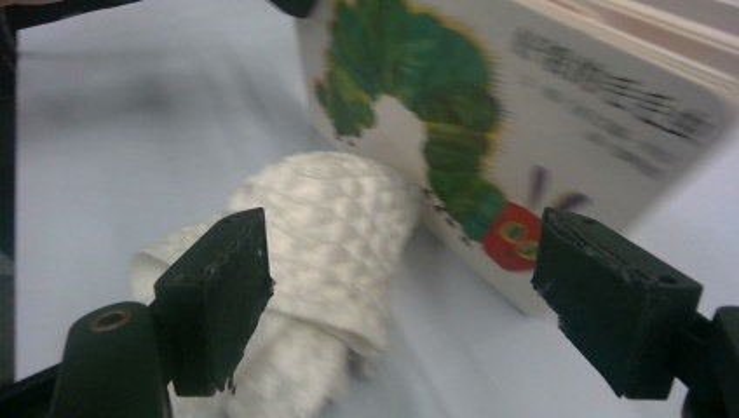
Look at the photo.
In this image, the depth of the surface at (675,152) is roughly 9.4 cm.
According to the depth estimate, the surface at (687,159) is 9.2 cm from the camera.
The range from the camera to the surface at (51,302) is 18.9 cm.
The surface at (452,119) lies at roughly 14.8 cm from the camera.
